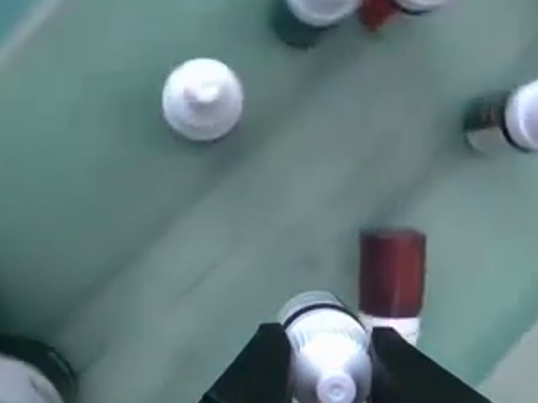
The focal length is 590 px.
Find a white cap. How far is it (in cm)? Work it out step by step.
Location: (202, 98)
Edge pixels: (162, 99), (242, 99)
Size in the image = 242 - 162 = 80 px
True size ≈ 1.7 cm
Distance = focal length · true size / size in the image = 590 · 1.7 / 80 = 12.5 cm
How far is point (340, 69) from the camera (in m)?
0.168
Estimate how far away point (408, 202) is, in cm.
17.6
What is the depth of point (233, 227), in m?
0.168
